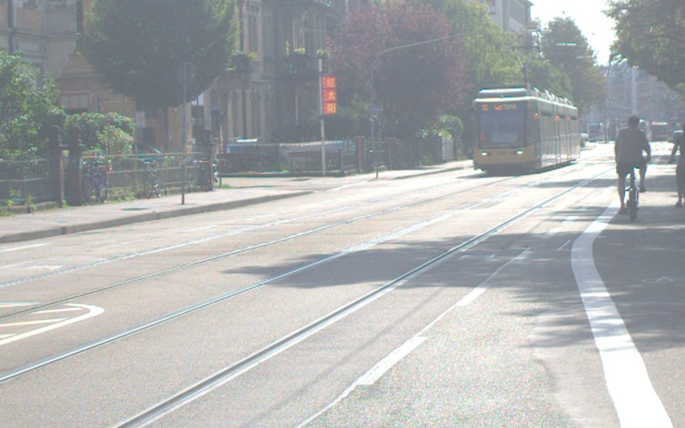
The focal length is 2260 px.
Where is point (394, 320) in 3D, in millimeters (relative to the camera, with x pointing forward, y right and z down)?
(17709, 400, 825)

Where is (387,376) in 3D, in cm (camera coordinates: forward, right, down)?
(1377, 27, 98)

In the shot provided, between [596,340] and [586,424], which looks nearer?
[586,424]

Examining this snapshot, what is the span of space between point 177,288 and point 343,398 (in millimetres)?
9994

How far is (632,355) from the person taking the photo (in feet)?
47.6

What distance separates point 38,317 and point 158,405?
6833 millimetres

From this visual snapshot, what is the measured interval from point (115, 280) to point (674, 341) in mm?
9774

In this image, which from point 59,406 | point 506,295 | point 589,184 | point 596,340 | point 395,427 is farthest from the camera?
point 589,184

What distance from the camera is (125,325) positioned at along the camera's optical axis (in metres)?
18.2

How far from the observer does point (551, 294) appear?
20.1 m

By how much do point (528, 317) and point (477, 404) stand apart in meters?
5.65

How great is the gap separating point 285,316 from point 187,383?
478 centimetres

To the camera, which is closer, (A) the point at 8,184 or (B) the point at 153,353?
(B) the point at 153,353

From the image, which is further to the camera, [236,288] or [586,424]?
[236,288]

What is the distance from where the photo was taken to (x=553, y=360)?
14.6m

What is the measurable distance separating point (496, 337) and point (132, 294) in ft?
21.9

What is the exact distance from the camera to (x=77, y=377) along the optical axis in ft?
47.1

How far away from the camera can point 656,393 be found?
494 inches

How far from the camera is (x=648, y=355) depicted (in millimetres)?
14489

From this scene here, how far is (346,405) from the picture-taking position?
484 inches

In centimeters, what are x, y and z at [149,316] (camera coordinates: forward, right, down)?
(1904, -162, 86)

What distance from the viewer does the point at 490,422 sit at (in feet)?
37.6

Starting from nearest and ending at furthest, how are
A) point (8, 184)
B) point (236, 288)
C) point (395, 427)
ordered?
1. point (395, 427)
2. point (236, 288)
3. point (8, 184)
